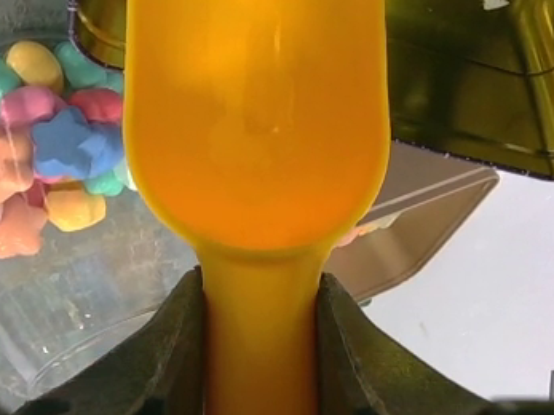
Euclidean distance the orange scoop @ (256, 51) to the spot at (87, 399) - 6 centimetres
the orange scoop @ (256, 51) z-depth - 11 centimetres
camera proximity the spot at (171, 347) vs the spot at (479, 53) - The spot at (171, 347)
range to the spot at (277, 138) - 11 centimetres
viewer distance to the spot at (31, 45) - 21 centimetres
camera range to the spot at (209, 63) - 11 centimetres
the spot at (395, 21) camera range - 22 centimetres
